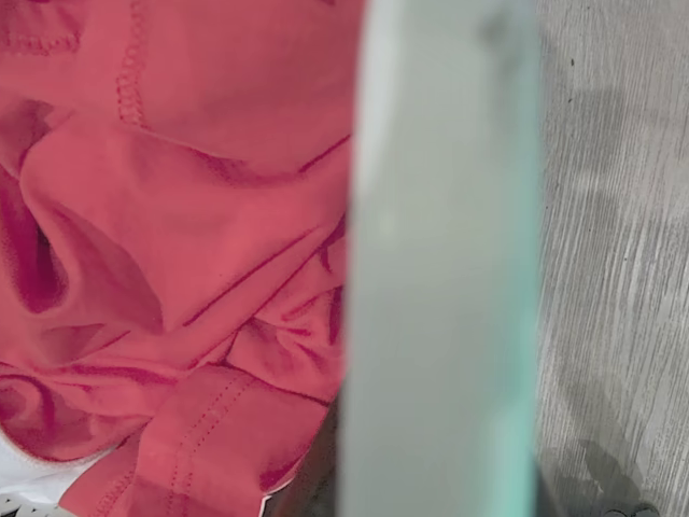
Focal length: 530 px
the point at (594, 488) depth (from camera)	387 mm
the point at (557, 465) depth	392 mm
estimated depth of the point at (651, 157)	366 mm
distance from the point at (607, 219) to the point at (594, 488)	208 mm
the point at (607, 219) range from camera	378 mm
